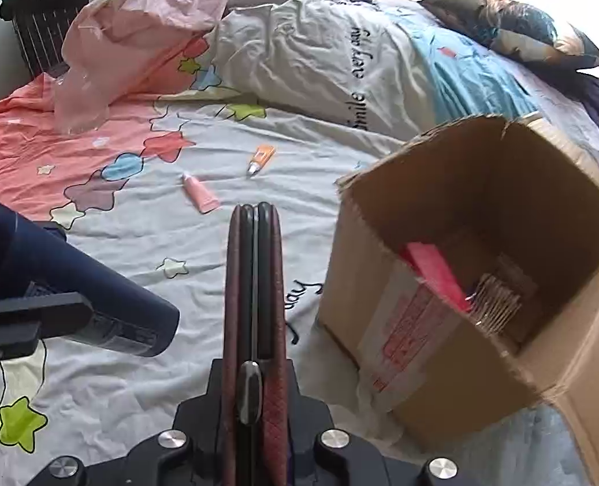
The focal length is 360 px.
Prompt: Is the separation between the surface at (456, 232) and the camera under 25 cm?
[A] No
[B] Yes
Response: [A]

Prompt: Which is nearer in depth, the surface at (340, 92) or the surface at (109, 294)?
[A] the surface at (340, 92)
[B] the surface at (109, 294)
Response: [B]

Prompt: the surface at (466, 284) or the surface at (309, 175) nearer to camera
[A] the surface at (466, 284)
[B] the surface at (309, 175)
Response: [A]

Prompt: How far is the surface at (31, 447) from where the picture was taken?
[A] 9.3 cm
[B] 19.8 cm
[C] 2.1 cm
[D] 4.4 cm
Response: [B]

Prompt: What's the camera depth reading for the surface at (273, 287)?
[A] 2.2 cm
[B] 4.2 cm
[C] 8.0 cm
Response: [C]

